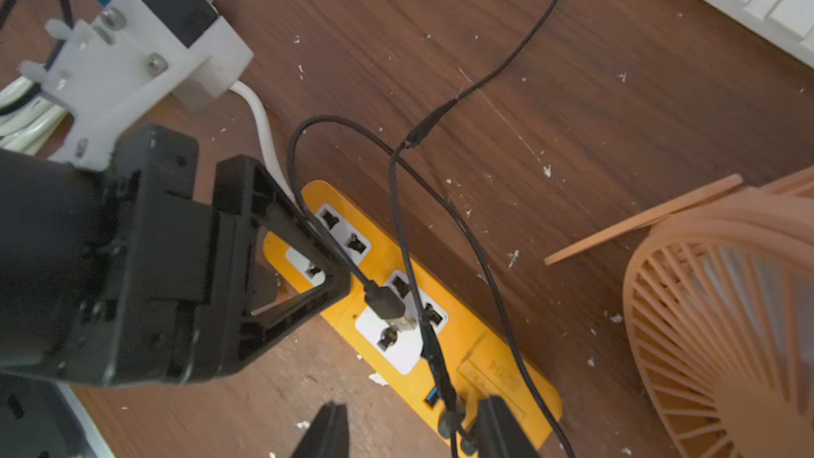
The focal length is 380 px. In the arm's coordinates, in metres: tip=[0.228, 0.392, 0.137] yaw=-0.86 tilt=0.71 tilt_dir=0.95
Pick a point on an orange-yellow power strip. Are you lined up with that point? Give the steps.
Orange-yellow power strip: pixel (479, 358)
Where the gripper would land, going straight down: (431, 369)
Gap right in the image ~ 0.021 m
Gap up in the image ~ 0.003 m
Image right, in the arm's axes = (cos(yaw), sin(yaw)) = (cos(-0.86), sin(-0.86)) = (0.652, -0.758)
Image up, in the arm's axes = (-sin(yaw), cos(yaw)) = (0.758, 0.652)
Move = gap right * image right + gap up * image up = 0.021 * (0.652, -0.758) + 0.003 * (0.758, 0.652) = (0.016, -0.014) m
New position = tip + move = (0.228, 0.392) + (0.016, -0.014) = (0.244, 0.378) m
Length of the move = sqrt(0.016**2 + (-0.014)**2) = 0.021 m
Lined up (within 0.02 m)? 0.021 >= 0.02, so no
